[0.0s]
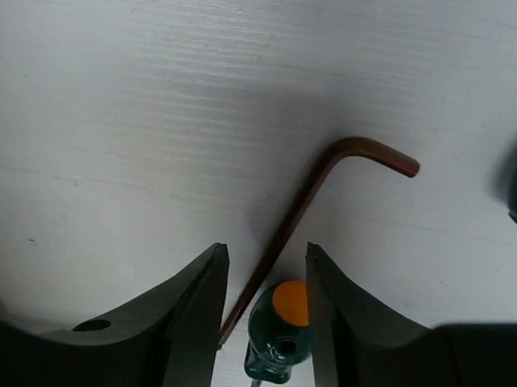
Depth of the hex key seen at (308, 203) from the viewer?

around 6.4 in

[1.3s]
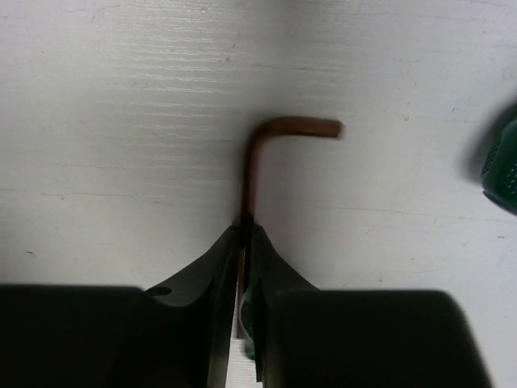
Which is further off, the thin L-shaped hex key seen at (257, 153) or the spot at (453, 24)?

the thin L-shaped hex key seen at (257, 153)

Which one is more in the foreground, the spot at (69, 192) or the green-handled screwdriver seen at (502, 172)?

the green-handled screwdriver seen at (502, 172)

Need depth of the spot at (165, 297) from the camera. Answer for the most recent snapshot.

around 2.8 in

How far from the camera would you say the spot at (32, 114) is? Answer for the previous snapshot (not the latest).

around 6.3 in

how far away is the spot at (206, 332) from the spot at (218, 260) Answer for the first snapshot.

around 1.0 in

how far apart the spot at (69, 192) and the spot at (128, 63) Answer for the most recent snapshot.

around 2.6 in

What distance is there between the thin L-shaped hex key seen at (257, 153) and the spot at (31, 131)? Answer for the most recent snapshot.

around 3.4 in

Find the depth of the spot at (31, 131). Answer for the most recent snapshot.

around 4.7 in

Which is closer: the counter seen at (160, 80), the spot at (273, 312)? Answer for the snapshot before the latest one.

the counter seen at (160, 80)

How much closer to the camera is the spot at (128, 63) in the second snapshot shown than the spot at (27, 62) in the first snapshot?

1.8 in

